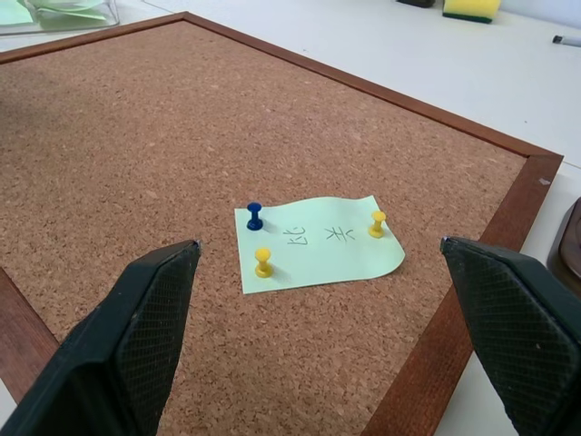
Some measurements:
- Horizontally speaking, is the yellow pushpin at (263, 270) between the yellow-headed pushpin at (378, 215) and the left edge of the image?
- Yes.
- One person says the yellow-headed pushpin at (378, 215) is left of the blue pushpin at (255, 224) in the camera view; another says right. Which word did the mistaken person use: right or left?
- Left.
